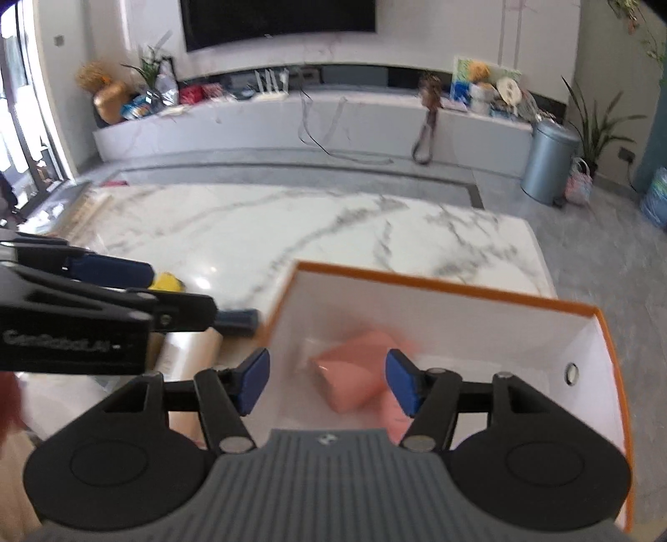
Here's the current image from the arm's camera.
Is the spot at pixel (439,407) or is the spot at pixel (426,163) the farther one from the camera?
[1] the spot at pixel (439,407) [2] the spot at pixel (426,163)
[2] the spot at pixel (426,163)
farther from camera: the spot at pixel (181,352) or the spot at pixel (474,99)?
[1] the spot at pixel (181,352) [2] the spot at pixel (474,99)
[2] the spot at pixel (474,99)
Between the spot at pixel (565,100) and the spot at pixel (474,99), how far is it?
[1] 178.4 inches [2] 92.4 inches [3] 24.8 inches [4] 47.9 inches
[3] 24.8 inches
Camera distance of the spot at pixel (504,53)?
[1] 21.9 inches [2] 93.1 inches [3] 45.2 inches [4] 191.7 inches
[3] 45.2 inches
